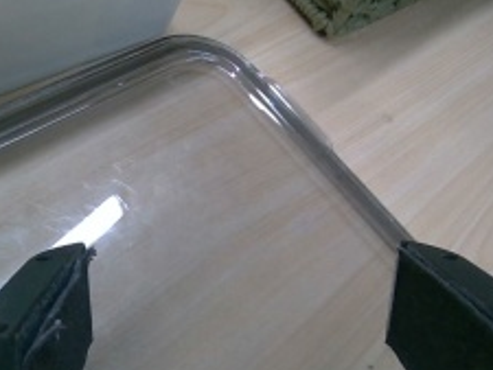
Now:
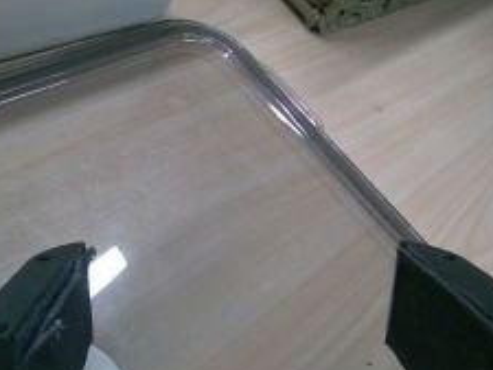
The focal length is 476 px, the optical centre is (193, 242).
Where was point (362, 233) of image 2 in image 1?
[372, 256]
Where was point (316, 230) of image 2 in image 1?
[325, 257]
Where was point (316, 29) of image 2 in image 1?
[323, 33]
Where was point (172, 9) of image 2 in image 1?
[174, 24]
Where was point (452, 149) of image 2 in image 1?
[463, 157]
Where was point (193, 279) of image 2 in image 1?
[203, 319]
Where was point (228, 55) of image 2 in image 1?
[233, 72]
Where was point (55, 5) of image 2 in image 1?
[53, 38]
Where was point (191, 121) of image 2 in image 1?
[197, 147]
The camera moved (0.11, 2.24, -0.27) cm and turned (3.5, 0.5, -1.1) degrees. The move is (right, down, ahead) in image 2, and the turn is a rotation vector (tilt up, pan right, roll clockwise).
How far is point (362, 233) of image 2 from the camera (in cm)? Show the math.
In image 1: (372, 256)
Lens distortion: small
With the camera's turn undone = (372, 256) rotated by (-3.5, -0.5, 1.1) degrees = (367, 289)
Disparity in y = 289 - 233 = 56 px
Pixels from centre = 289 - 242 = 47 px
Depth = (focal length * move down - pixels from centre * move ahead) / disparity = (476 * 2.24 - 47 * (-0.27)) / 56 = (1066.24 - (-12.69)) / 56 = 1078.93 / 56 = 19.3 cm
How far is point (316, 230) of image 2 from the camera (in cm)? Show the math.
In image 1: (325, 257)
Lens distortion: small
With the camera's turn undone = (325, 257) rotated by (-3.5, -0.5, 1.1) degrees = (320, 289)
Disparity in y = 289 - 230 = 59 px
Pixels from centre = 289 - 242 = 47 px
Depth = (focal length * move down - pixels from centre * move ahead) / disparity = (476 * 2.24 - 47 * (-0.27)) / 59 = (1066.24 - (-12.69)) / 59 = 1078.93 / 59 = 18.3 cm
